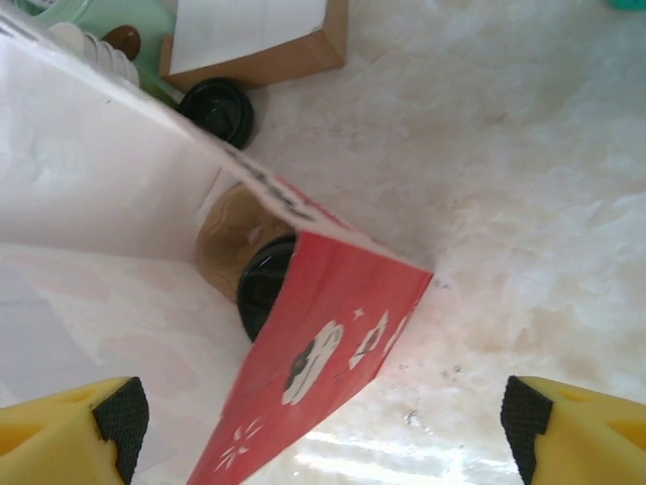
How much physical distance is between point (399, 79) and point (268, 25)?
147 mm

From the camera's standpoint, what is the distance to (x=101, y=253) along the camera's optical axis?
32.7 cm

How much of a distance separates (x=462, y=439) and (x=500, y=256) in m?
0.15

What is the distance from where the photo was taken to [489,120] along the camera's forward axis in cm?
34.6

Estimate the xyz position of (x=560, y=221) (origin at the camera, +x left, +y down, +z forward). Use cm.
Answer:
(-18.8, -2.0, 31.1)

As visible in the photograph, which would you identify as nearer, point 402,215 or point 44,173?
point 44,173

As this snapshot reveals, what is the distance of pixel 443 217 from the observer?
350mm

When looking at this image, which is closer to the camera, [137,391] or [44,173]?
[137,391]

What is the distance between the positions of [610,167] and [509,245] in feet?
0.31

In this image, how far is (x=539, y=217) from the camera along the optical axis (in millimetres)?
318

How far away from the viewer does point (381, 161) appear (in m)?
0.38

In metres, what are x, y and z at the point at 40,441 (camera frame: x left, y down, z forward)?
(0.045, 0.031, 0.063)

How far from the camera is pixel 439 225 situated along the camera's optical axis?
1.149ft

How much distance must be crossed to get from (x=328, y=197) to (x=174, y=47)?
267 millimetres

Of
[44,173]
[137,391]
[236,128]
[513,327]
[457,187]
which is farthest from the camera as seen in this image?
[236,128]

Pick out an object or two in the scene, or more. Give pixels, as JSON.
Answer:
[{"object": "red panel", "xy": [324, 354]}]

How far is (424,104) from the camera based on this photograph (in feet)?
1.22

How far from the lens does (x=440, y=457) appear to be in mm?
321
